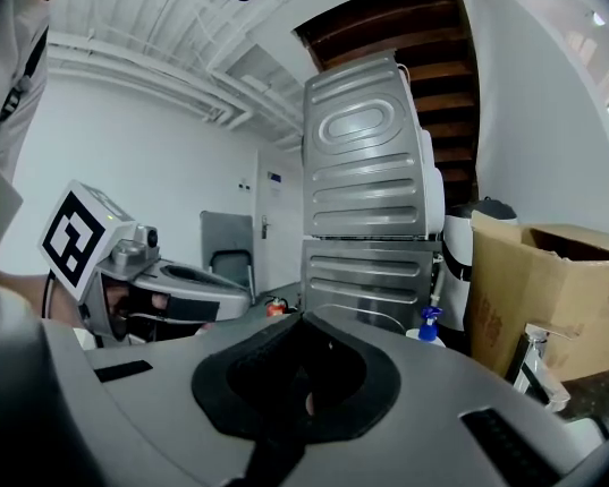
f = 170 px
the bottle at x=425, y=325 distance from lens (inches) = 9.2
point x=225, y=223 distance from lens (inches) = 65.9
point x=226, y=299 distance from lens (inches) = 5.3
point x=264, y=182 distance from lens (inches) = 91.9
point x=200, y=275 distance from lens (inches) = 7.0
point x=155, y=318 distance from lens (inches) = 4.2
